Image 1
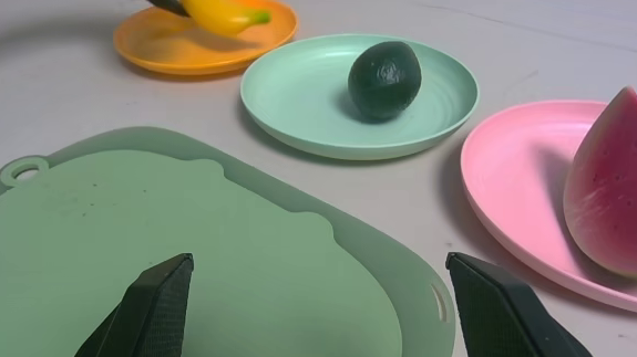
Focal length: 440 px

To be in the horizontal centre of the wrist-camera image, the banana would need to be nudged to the right.
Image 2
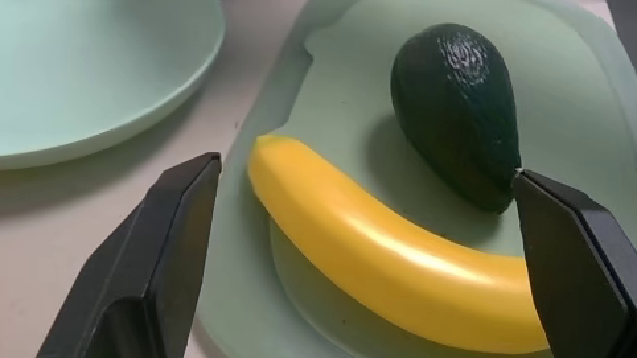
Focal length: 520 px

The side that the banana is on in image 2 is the right.
